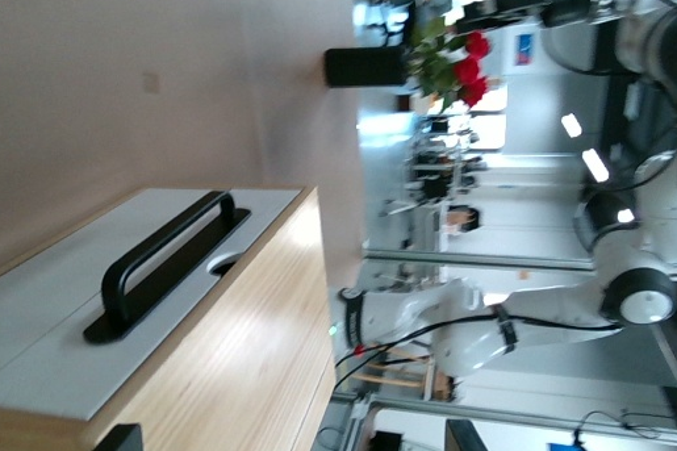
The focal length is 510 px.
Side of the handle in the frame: left.
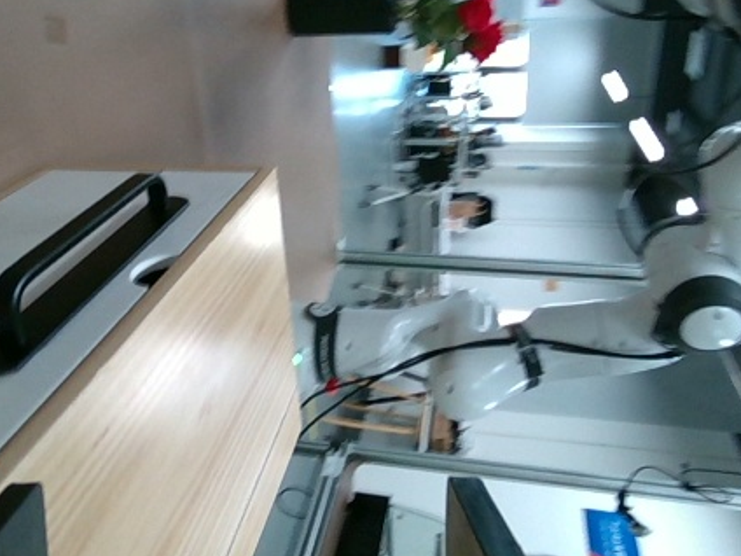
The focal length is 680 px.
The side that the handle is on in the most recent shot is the left.
